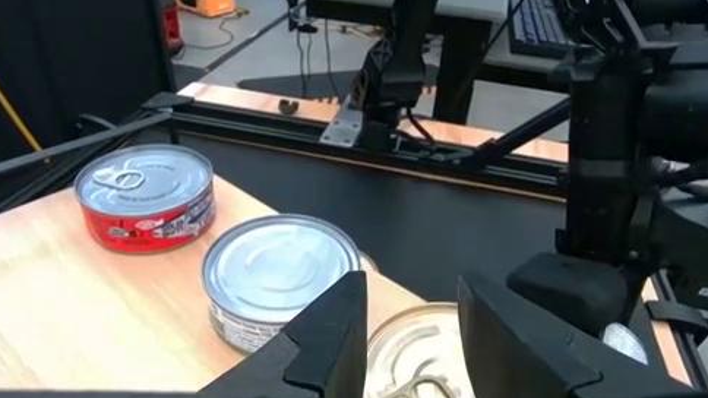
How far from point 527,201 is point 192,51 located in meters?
3.551

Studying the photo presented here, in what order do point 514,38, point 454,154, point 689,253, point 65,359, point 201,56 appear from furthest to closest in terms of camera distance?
1. point 201,56
2. point 514,38
3. point 454,154
4. point 689,253
5. point 65,359

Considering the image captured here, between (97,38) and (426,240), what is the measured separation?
1695 mm

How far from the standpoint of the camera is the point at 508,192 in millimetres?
674

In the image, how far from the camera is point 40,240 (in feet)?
1.019

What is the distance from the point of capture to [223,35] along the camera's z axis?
4054 millimetres

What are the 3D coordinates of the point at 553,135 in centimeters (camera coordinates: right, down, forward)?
(31.5, -10.0, 74.2)

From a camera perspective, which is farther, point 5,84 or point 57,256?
point 5,84

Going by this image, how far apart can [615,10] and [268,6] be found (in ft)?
16.266

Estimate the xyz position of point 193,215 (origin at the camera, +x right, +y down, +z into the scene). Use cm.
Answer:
(-10.5, 1.1, 31.1)

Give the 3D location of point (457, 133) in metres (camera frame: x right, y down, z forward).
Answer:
(0.166, -0.104, 0.764)

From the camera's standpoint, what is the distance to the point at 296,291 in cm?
24.6

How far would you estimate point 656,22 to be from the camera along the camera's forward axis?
10.52 inches

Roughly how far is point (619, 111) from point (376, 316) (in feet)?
0.600

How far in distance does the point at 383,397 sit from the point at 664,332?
1.393 feet

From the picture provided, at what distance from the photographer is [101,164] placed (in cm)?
33.3

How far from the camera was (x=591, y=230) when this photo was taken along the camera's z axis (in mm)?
300

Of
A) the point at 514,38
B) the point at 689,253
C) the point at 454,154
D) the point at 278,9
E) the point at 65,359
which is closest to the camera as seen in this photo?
the point at 65,359

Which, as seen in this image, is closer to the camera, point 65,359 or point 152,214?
point 65,359

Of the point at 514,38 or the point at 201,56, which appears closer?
the point at 514,38

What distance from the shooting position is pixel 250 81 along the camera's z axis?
3316mm

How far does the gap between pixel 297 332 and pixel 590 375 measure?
0.042 m

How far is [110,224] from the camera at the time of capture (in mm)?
295
